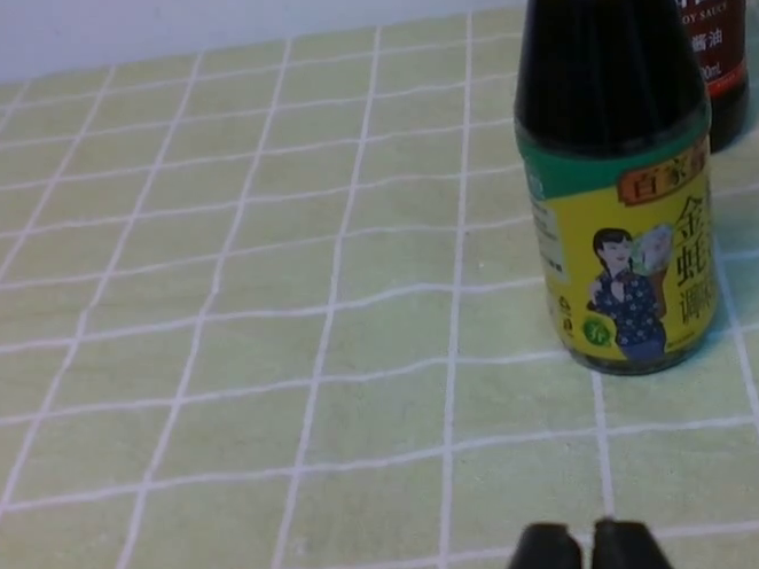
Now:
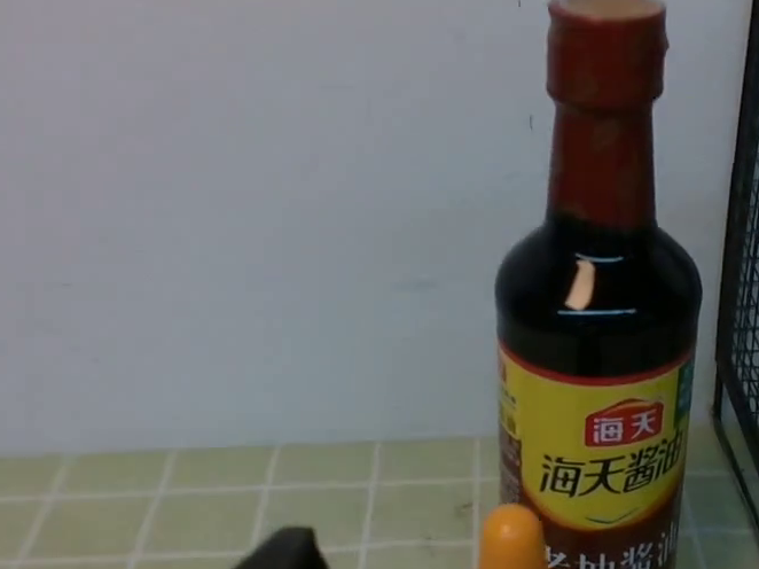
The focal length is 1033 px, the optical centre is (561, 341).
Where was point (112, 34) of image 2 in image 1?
out of view
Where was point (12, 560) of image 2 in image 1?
[171, 121]
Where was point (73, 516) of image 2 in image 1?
[216, 90]
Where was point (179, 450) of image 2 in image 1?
[296, 40]
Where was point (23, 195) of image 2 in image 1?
out of view
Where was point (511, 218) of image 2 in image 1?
out of view
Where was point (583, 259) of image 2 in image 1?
out of view
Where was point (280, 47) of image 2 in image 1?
out of view
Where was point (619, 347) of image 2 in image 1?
out of view
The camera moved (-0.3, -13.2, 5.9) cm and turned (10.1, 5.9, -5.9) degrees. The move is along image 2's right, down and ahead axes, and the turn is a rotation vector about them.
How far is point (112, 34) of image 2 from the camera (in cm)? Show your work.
Same point in image 1: out of view, so can't triangulate
Depth: about 39.7 cm
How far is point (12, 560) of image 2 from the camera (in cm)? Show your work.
Same point in image 1: (171, 121)
Lens distortion: small
With the camera's turn undone = (171, 121) rotated by (-10.1, -5.9, 5.9) degrees = (72, 256)
Disparity in y = 256 - 560 = -304 px
Pixels from centre = 256 - 341 = -85 px
Depth = (focal length * move down - pixels from centre * move ahead) / disparity = (1033 * (-13.2) - (-85) * 5.9) / (-304) = (-13635.6 - (-501.5)) / (-304) = -13134.1 / (-304) = 43.2 cm
